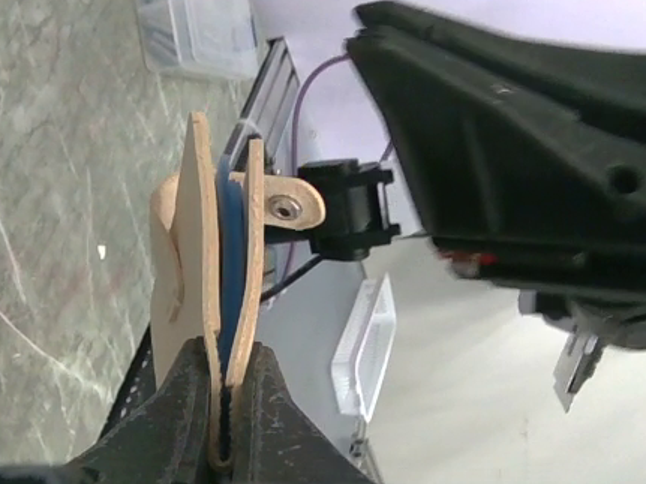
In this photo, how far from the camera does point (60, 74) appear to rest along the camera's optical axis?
0.404 meters

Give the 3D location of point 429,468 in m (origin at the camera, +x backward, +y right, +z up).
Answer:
(-2.009, 0.327, -0.706)

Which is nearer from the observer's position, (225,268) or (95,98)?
(225,268)

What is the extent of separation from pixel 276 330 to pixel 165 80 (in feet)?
0.983

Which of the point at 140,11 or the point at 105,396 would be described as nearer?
the point at 105,396

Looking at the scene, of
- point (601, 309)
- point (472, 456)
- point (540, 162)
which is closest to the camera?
point (540, 162)

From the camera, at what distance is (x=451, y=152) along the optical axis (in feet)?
0.638

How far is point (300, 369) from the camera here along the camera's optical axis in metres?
0.767

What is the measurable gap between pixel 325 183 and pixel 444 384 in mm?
1192

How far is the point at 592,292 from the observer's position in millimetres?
214

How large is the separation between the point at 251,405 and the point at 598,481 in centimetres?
208.3

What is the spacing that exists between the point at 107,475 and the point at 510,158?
0.490 ft

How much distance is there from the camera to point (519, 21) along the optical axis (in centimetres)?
77.9

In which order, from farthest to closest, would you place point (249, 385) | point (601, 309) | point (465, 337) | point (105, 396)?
point (465, 337) → point (105, 396) → point (601, 309) → point (249, 385)

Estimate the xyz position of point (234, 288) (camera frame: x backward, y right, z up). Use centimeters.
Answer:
(-12.8, -1.8, -0.9)

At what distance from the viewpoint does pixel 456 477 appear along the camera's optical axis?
202.7cm

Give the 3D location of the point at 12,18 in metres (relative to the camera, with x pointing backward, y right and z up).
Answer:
(-0.368, -0.181, 0.130)

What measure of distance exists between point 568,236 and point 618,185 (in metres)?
0.023

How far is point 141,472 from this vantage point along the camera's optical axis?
73mm

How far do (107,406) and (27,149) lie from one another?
17.1 centimetres

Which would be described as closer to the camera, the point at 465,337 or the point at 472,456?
the point at 465,337

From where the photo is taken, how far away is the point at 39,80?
1.260ft

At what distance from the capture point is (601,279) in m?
0.212
